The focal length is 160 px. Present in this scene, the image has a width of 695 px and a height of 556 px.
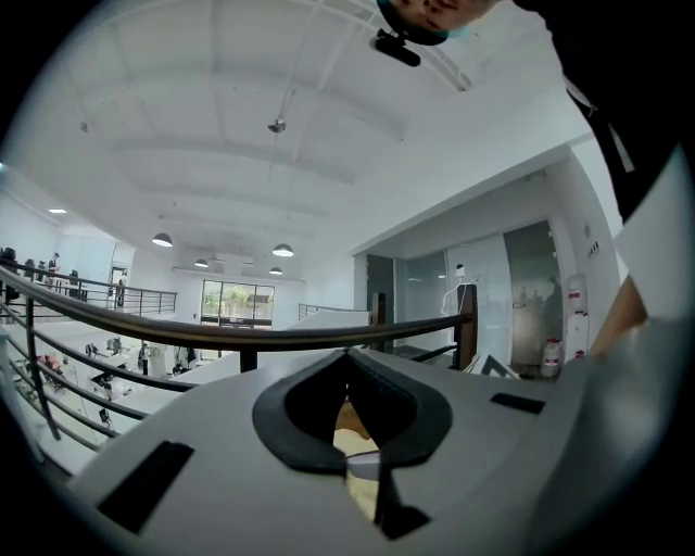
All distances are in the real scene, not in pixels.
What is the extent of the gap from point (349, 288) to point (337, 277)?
712 millimetres

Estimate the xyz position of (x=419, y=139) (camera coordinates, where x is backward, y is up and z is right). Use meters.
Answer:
(-1.719, 1.784, 0.981)

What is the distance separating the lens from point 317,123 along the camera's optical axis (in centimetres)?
193.9

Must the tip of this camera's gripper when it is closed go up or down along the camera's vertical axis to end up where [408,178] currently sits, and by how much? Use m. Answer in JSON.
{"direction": "up", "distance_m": 1.326}

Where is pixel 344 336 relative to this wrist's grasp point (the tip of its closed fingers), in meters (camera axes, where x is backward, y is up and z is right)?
(-0.544, -0.208, -0.013)

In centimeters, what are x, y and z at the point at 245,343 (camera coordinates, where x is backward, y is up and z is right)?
(-48.2, -24.0, -33.9)

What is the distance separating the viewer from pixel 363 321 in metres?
2.48

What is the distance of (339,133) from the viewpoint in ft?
6.98

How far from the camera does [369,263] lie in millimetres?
3997

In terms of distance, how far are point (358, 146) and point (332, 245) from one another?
2.46m

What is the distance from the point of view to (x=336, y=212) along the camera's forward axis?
4196 mm

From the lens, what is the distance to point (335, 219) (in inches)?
167.38

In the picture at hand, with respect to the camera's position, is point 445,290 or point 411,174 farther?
point 445,290

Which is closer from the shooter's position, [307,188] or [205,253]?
[307,188]

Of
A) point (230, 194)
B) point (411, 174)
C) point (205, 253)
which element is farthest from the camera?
point (205, 253)

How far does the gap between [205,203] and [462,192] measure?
208.65 inches

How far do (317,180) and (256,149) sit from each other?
4.479 feet

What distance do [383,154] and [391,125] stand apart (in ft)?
1.81

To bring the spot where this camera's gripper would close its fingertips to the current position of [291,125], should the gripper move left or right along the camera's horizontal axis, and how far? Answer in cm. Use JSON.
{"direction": "left", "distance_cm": 84.2}

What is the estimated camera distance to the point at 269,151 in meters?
2.40

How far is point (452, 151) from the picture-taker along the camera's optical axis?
133.3 cm

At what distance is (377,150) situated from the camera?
8.043ft

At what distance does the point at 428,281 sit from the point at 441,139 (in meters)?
3.06

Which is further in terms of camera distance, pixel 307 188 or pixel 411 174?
pixel 307 188

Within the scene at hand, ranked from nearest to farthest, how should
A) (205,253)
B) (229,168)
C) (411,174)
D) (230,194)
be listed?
1. (411,174)
2. (229,168)
3. (230,194)
4. (205,253)

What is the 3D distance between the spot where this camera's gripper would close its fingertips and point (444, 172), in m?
2.06

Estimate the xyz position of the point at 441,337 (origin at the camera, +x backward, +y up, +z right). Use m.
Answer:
(-3.269, -1.450, 2.155)
